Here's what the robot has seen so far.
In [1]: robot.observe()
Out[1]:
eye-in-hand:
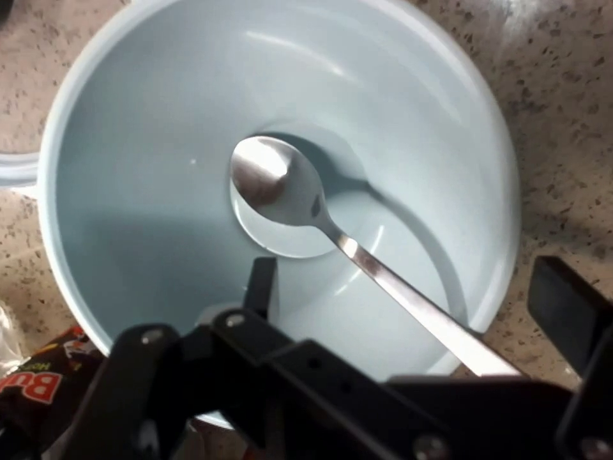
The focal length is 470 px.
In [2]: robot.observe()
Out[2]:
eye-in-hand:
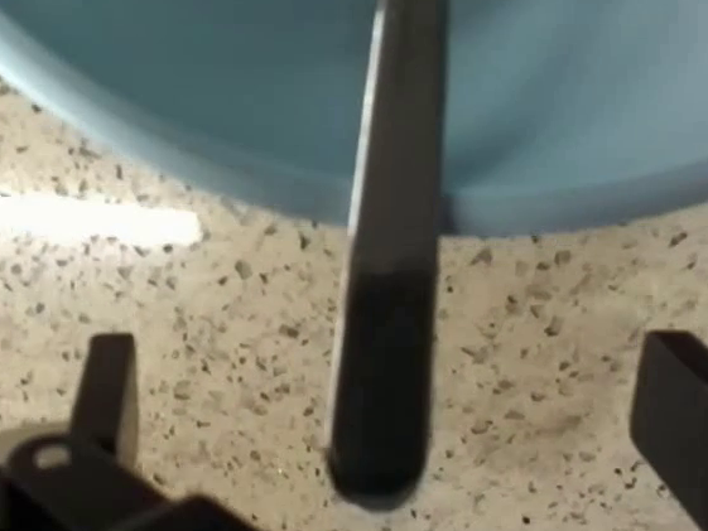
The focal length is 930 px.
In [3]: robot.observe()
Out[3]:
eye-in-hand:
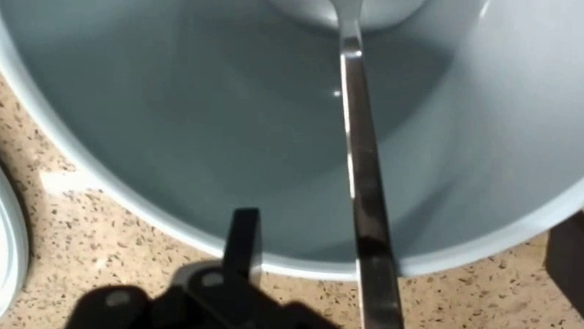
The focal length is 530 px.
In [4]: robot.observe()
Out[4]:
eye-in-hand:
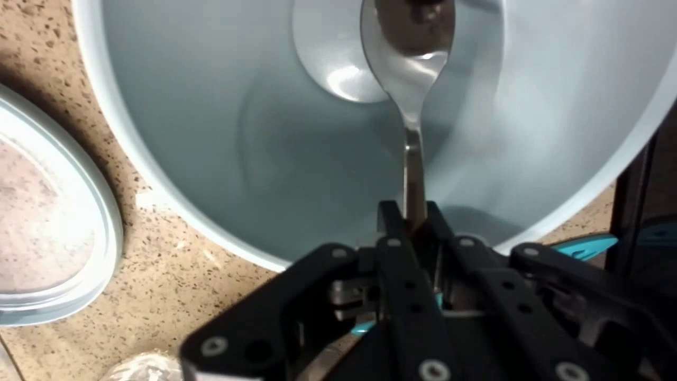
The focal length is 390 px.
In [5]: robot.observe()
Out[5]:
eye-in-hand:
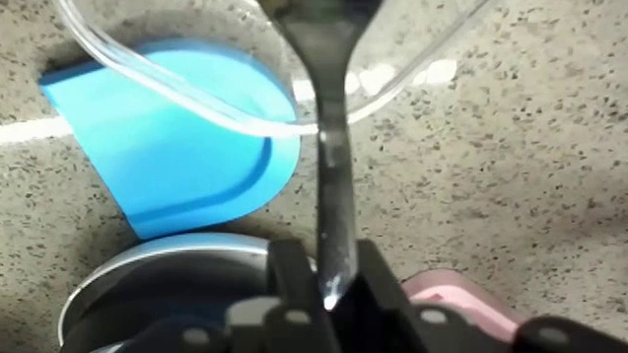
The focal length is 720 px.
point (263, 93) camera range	310 millimetres.
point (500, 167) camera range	375 millimetres.
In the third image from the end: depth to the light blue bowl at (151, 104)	177 millimetres.
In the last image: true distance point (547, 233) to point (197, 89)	216 millimetres.
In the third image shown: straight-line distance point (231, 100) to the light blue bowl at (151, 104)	32 millimetres.
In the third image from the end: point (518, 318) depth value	270 millimetres.
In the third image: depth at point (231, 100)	198 millimetres.
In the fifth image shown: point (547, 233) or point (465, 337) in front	Point (465, 337).
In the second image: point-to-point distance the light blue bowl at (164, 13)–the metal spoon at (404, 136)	46 millimetres.
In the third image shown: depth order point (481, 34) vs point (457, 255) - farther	Point (481, 34).
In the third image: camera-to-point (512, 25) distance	174 millimetres.
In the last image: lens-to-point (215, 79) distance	304 millimetres.
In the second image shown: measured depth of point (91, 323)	225 millimetres.
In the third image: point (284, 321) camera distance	94 millimetres.
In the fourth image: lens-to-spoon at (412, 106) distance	160 millimetres.
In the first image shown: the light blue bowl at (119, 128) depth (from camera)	196 millimetres.
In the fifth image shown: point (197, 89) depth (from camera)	307 millimetres.
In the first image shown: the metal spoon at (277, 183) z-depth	228 millimetres.
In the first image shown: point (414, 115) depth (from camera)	192 millimetres.
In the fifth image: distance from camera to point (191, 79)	304 millimetres.
